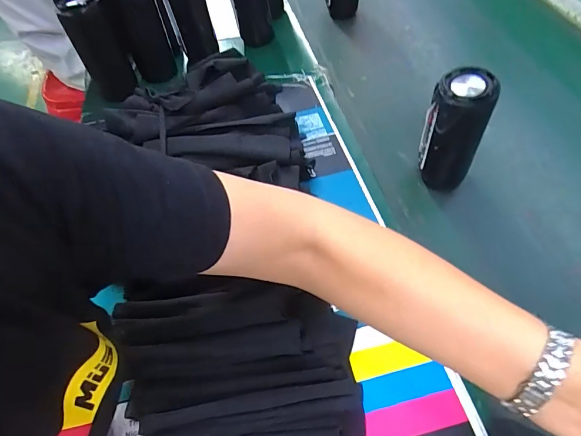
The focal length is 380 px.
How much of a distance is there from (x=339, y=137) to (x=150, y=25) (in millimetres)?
329

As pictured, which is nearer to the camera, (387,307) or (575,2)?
(387,307)

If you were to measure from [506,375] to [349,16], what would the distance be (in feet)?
2.28

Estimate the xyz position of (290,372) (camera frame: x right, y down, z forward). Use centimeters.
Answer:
(0.0, 13.0, 32.0)

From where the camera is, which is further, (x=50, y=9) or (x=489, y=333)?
(x=50, y=9)

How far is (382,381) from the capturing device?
36.0 centimetres

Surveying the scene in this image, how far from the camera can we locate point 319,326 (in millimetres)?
336

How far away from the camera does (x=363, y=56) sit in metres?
0.67

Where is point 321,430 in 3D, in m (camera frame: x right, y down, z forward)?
(0.026, 0.173, 0.310)

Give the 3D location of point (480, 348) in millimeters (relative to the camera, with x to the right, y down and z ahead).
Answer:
(122, 84, 247)

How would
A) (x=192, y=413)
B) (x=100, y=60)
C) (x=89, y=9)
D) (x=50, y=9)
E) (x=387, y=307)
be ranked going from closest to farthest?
(x=387, y=307) → (x=192, y=413) → (x=89, y=9) → (x=100, y=60) → (x=50, y=9)

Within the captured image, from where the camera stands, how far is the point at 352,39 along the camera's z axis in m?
0.69

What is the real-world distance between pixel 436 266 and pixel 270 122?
27.0 centimetres

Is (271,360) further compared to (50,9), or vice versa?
(50,9)

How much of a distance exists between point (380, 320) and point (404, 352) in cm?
11.5

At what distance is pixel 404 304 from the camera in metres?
0.26

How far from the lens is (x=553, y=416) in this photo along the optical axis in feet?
0.78

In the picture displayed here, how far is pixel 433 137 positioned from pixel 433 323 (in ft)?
0.83

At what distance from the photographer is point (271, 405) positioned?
1.002 feet

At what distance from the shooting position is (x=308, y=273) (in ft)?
0.97

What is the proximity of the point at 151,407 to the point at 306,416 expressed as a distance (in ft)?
0.42

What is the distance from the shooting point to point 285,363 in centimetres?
32.4

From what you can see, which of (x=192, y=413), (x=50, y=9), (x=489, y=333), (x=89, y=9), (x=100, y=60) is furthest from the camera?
(x=50, y=9)
